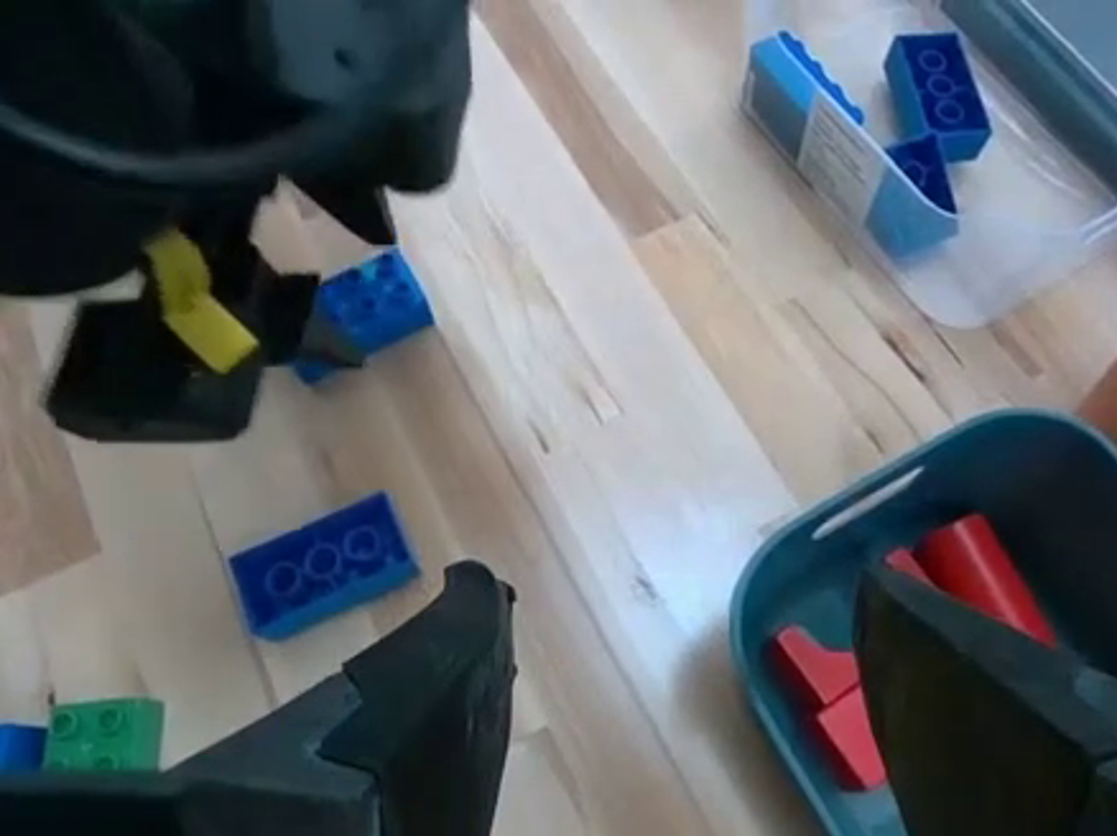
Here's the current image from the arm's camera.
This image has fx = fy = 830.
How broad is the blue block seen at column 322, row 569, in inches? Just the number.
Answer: 1.4
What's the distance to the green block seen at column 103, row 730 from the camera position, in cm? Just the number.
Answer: 29.0
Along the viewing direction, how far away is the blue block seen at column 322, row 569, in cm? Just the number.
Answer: 31.8
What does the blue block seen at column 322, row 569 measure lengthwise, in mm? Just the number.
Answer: 64
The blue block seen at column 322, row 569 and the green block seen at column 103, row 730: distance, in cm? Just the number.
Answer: 9.2
